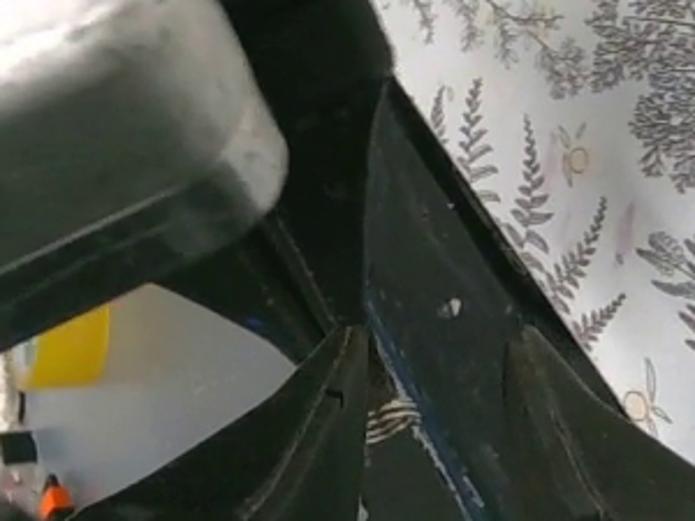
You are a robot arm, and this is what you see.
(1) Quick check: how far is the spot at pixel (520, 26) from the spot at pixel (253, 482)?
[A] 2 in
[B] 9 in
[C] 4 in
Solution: [B]
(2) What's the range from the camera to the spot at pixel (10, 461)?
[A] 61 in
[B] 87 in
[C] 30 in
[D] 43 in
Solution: [C]
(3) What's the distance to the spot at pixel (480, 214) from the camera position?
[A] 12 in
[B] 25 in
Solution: [A]
